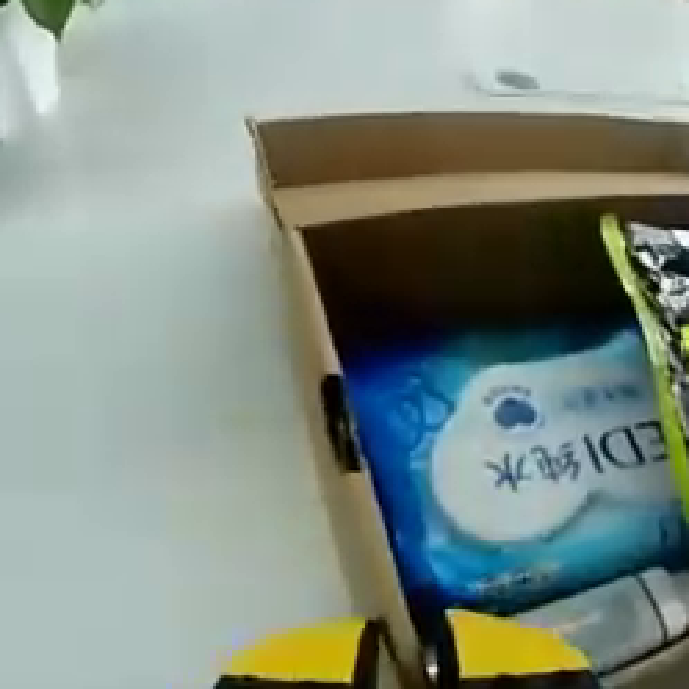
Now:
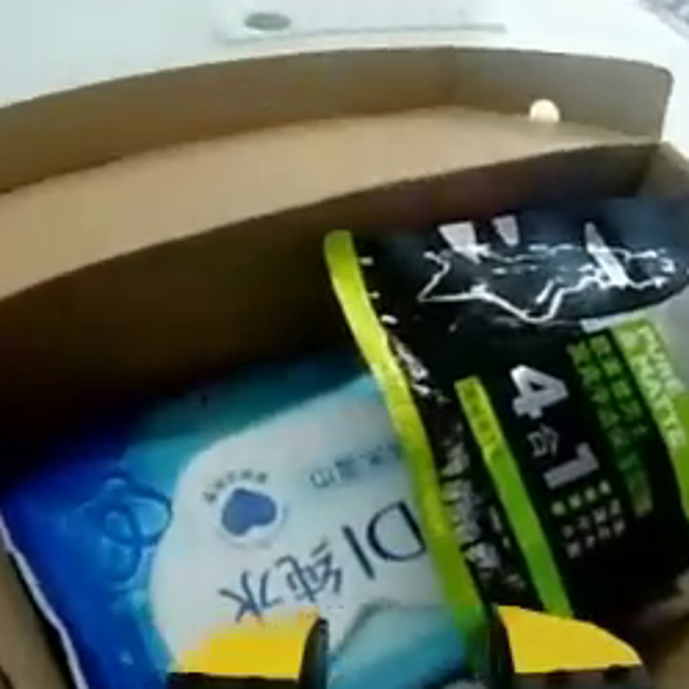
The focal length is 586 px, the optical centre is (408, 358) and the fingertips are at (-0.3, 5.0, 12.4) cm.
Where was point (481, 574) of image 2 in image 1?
out of view
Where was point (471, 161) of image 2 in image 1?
out of view
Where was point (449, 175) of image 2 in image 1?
[681, 196]
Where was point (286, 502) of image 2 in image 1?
[543, 411]
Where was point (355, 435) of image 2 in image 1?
[597, 376]
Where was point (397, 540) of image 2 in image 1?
[620, 452]
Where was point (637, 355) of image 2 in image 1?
out of view
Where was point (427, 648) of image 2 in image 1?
[635, 533]
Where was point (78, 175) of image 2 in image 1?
[380, 175]
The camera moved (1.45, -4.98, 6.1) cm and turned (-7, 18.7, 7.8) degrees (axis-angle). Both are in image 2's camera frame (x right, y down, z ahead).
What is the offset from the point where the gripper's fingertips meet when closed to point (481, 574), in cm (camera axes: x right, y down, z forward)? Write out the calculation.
Same point in image 1: out of view, so can't triangulate
Depth by eye ≈ 12.7 cm
Right of the camera ≈ 1.7 cm
Down from the camera ≈ 5.0 cm
From the fingertips = (right, down, depth) − fingertips = (1.7, 5.0, 12.7) − (-0.3, 5.0, 12.4) = (2.0, 0.0, 0.3) cm
Would closing now pinch that exact spot? yes
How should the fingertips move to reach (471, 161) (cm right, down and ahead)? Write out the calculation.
Same point in image 1: out of view, so can't triangulate
Depth by eye ≈ 18.2 cm
Right of the camera ≈ 2.1 cm
Down from the camera ≈ -6.4 cm
From the fingertips = (right, down, depth) − fingertips = (2.1, -6.4, 18.2) − (-0.3, 5.0, 12.4) = (2.4, -11.4, 5.8) cm
Would closing now pinch that exact spot? no
